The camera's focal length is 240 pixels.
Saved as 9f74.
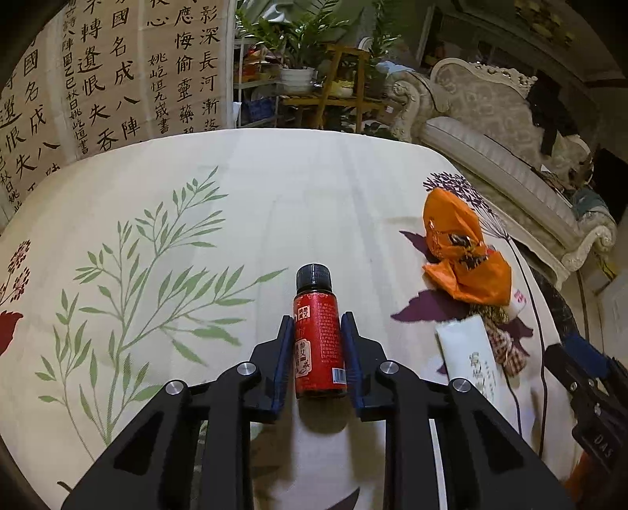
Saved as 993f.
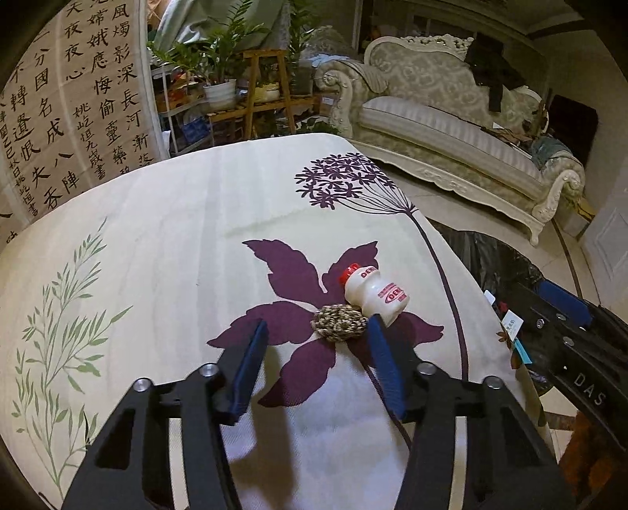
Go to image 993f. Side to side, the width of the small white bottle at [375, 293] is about 2.2cm.
